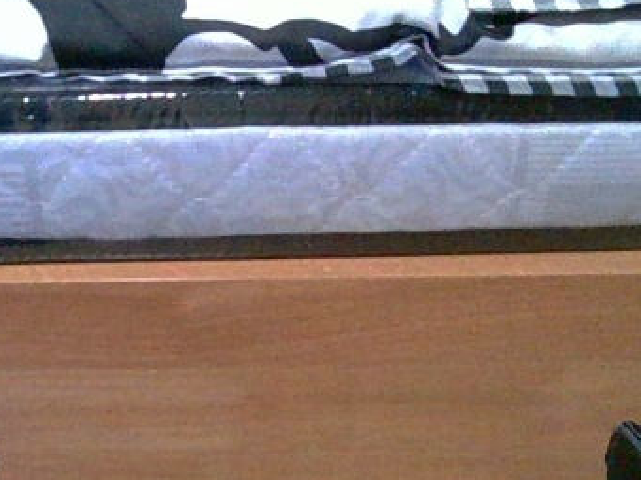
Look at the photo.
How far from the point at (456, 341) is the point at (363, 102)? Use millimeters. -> 130mm
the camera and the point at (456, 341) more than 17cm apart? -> yes
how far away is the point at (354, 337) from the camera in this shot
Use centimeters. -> 38.3cm
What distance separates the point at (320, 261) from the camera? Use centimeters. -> 38.3cm
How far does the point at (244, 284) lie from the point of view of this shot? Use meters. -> 0.359m
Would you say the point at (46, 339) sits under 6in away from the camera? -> no
